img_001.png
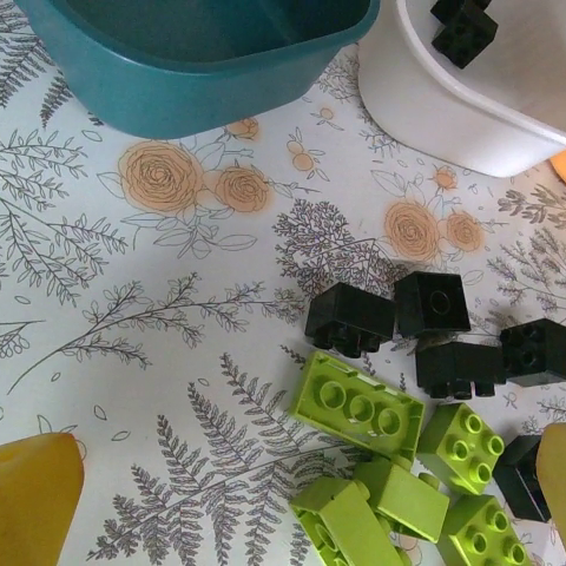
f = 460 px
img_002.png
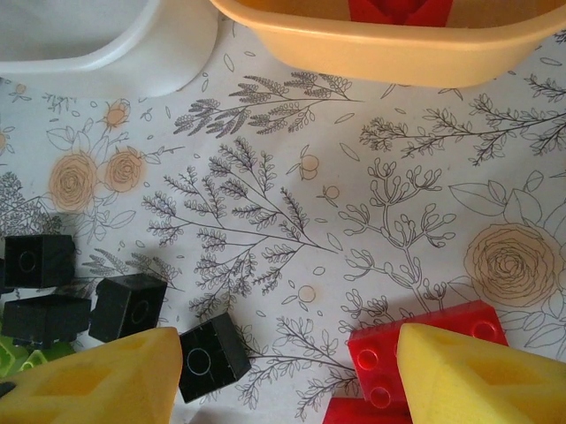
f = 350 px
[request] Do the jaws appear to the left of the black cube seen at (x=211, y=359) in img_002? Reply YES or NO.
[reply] NO
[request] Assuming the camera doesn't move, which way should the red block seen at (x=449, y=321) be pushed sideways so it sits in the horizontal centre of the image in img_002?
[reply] Left
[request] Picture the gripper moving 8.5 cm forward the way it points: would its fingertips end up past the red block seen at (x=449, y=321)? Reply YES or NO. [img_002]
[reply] YES
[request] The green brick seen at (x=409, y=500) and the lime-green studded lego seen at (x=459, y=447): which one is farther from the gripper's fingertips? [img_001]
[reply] The lime-green studded lego
